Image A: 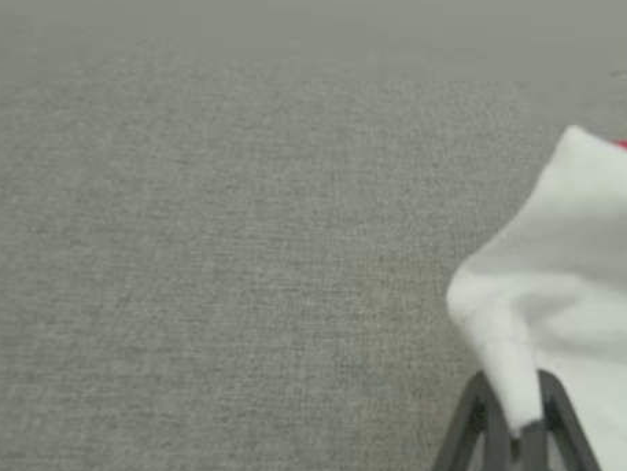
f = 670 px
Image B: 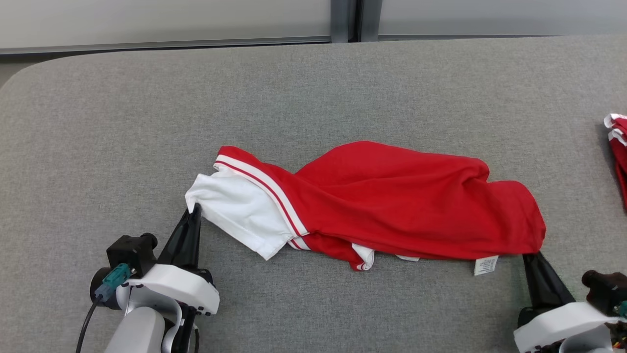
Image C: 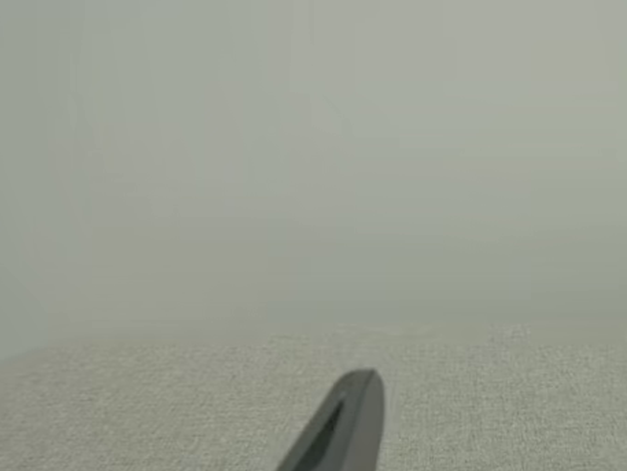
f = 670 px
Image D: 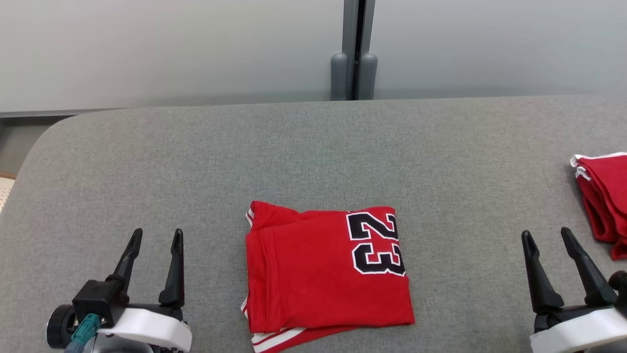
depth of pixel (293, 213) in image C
77.8 cm
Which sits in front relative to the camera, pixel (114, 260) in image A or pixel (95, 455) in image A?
pixel (95, 455) in image A
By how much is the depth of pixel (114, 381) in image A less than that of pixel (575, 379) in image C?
18.0 cm
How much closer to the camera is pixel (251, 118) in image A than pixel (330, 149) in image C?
48.1 cm
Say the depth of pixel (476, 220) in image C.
73.1 cm
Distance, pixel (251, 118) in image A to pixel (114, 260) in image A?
8.8 cm
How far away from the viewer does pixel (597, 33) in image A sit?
61.8 cm
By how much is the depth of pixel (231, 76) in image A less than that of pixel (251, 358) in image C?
12.5 cm
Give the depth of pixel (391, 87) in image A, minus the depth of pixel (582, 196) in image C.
-40.1 cm
